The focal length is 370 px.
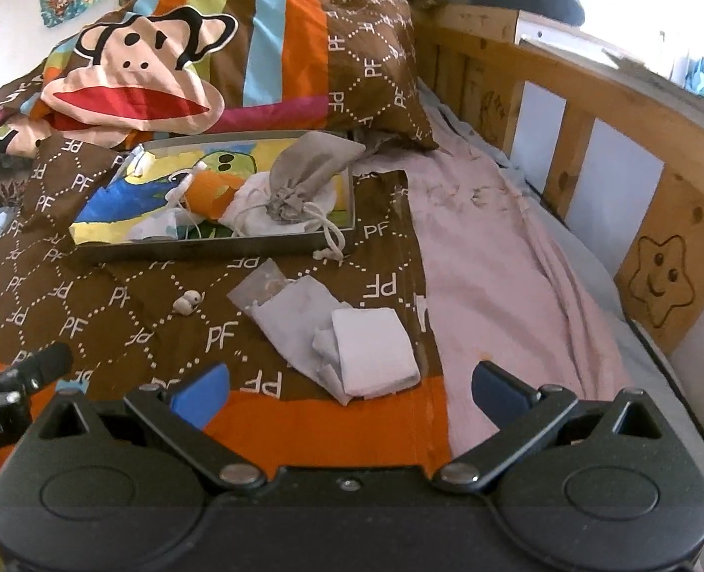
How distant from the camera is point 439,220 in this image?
1.525ft

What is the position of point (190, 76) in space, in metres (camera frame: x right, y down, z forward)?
(-0.272, -0.350, 0.512)

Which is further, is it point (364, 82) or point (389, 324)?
point (364, 82)

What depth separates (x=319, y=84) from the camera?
52.7cm

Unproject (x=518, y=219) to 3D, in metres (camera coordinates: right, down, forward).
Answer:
(0.223, -0.089, 0.461)

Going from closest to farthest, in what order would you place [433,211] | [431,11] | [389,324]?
[389,324] < [433,211] < [431,11]

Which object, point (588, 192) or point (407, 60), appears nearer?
point (588, 192)

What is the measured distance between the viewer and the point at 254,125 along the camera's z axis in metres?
0.55

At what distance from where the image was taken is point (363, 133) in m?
0.57

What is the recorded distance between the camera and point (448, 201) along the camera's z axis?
19.64 inches

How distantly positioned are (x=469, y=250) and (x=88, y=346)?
1.456 ft

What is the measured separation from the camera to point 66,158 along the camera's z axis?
46.0 centimetres

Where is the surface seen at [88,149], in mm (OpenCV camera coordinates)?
(-448, -229, 484)

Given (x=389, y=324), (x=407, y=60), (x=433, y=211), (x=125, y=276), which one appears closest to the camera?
(x=389, y=324)

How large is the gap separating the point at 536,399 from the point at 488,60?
739 mm

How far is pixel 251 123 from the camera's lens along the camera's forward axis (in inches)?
21.71

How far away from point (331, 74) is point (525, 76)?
0.33 m

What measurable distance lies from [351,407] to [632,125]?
43.9 centimetres

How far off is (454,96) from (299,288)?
687mm

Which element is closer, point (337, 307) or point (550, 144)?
point (337, 307)

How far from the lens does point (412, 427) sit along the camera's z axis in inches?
10.45

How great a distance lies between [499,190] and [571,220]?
0.12 m

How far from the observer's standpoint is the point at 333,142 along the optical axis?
43.7cm
